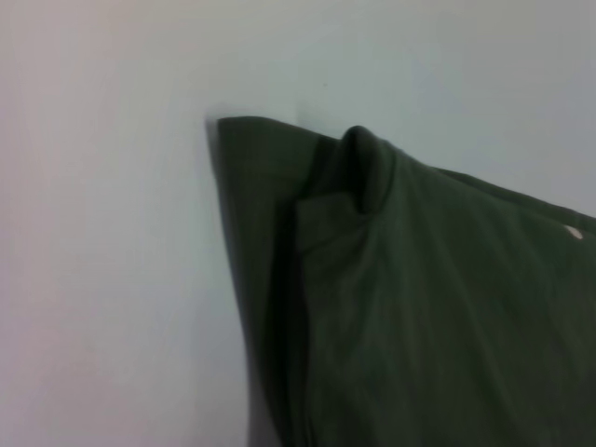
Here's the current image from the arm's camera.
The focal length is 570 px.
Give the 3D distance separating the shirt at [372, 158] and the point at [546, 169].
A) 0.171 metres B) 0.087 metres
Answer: A
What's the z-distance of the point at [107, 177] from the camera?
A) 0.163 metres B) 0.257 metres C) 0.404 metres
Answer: A
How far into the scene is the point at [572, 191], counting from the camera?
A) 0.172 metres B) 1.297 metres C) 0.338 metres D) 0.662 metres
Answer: C
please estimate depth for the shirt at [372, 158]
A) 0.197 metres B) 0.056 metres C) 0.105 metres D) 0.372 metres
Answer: A
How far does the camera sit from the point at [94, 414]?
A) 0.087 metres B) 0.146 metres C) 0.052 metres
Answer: B
